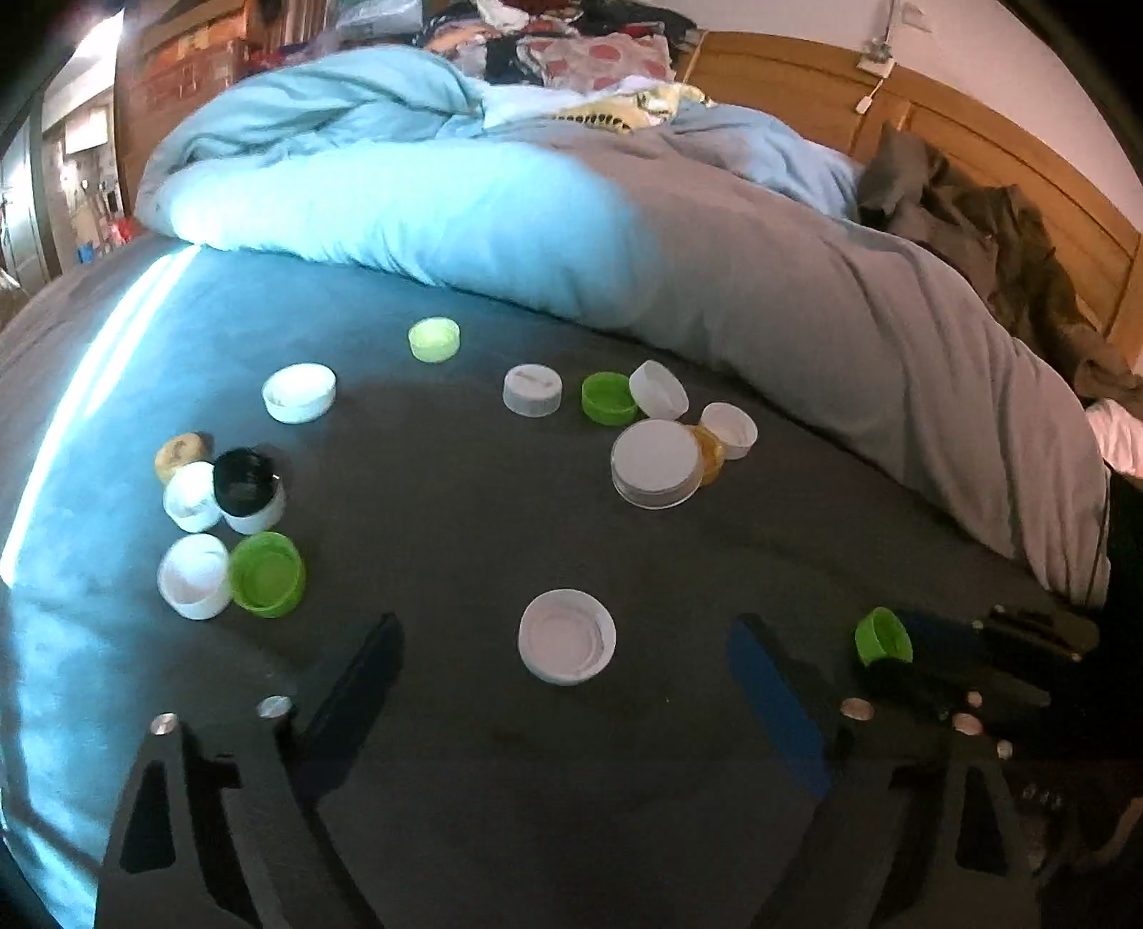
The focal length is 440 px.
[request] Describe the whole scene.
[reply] Bottle caps in white, green, black and other colours lie on a dark bedsheet, some alone and some in small groups. A thick duvet is pushed up behind them, with a wooden headboard and a pile of fabric further back. Gripper jaws reach in from the bottom of the view, and bright light falls across the left side of the bed.
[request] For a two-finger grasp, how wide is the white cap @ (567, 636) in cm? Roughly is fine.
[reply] 3 cm
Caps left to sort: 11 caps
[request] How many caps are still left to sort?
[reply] There are 11 caps left to sort.
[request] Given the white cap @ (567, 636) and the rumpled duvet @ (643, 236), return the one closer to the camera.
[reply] the white cap
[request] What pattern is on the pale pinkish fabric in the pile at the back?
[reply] It has reddish round spots on it.
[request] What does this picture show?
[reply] A gripper is held over a dark bedsheet scattered with plastic bottle caps, with a rumpled duvet behind them.
